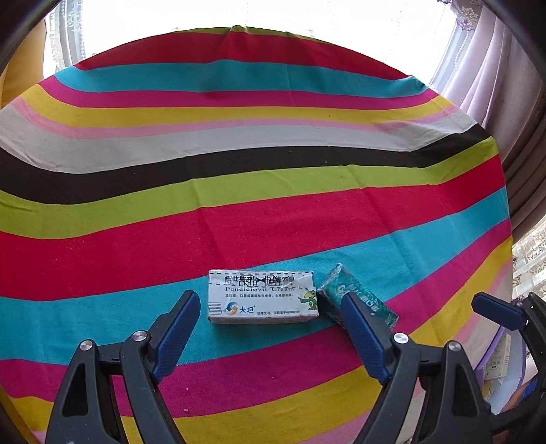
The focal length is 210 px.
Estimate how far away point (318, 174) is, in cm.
23.9
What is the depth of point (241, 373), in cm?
12.5
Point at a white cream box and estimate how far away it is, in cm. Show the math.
Pixel: (263, 296)
Opposite edges: (207, 296), (316, 296)
Apparent span = 316 − 207 = 109 px
True span ≈ 7.1 cm
Depth = focal length × true span / apparent span = 210 × 7.1 / 109 = 13.7 cm
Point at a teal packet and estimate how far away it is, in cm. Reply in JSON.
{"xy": [347, 285], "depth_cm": 14.0}
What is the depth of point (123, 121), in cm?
22.0
